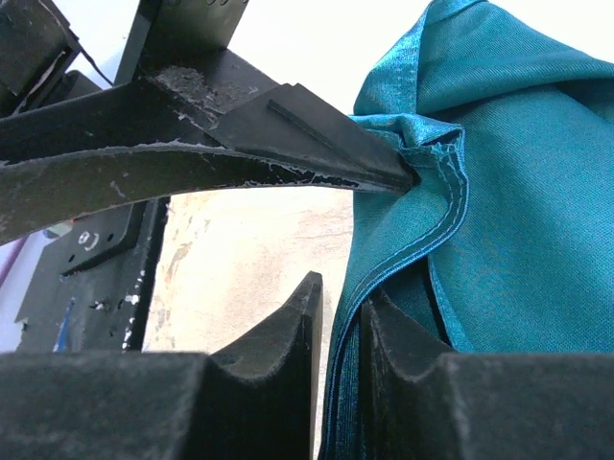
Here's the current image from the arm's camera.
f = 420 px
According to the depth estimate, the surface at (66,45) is 27.9 centimetres from the camera.
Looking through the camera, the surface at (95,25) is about 55.4 centimetres away.
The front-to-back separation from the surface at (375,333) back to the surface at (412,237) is 3.3 centimetres.
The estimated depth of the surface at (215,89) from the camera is 12.2 centimetres.
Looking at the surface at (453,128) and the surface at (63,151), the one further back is the surface at (453,128).
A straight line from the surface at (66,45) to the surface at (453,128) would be 26.4 centimetres long.
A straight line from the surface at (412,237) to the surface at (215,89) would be 7.1 centimetres long.
